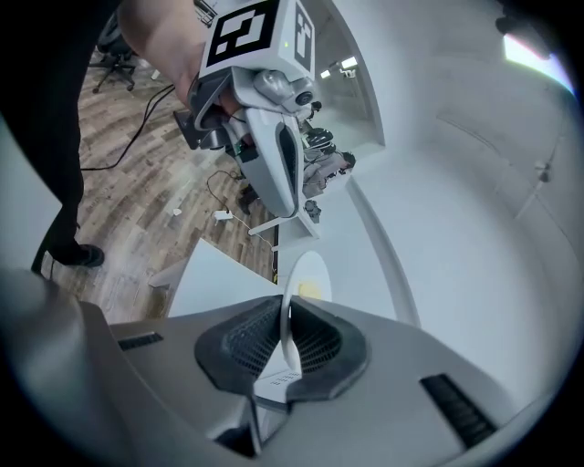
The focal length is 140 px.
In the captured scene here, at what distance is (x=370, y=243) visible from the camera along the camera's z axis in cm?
143.1

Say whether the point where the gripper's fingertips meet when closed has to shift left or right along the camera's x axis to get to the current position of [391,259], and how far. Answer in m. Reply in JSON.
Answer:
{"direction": "right", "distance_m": 1.048}

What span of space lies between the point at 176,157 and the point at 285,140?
1596mm

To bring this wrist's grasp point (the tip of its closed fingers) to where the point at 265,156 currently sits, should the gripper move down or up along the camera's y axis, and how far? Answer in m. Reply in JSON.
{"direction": "up", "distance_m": 0.113}

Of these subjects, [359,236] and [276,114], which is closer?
[276,114]

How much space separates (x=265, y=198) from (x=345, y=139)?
3.56 meters

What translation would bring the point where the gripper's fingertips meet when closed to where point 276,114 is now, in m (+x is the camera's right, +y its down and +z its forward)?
(-0.006, -0.163, 0.002)

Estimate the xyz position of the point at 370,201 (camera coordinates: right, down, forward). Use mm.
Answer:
(1009, -365, 1558)

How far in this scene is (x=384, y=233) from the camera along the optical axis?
1.28 metres

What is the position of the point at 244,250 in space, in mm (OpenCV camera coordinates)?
(-551, 241, 1601)

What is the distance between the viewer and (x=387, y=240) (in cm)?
133.3

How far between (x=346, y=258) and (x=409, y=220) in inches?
31.88

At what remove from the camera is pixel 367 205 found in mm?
1701

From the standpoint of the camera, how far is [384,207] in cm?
141.7

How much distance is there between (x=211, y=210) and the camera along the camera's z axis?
134.8cm

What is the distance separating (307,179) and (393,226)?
114.7cm

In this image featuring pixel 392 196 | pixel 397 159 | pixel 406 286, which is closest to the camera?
pixel 406 286

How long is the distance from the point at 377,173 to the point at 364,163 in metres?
0.26

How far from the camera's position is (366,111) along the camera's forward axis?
2.62 m

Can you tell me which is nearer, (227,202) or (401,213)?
(401,213)

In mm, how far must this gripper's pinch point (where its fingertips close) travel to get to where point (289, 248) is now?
1922

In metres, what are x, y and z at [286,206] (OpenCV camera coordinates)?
(-0.003, -0.024, 0.137)

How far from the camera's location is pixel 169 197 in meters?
0.94

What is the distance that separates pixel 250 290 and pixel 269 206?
1.382ft

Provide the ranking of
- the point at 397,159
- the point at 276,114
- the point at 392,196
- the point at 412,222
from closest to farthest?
1. the point at 276,114
2. the point at 412,222
3. the point at 392,196
4. the point at 397,159

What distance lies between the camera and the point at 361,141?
7.845 feet
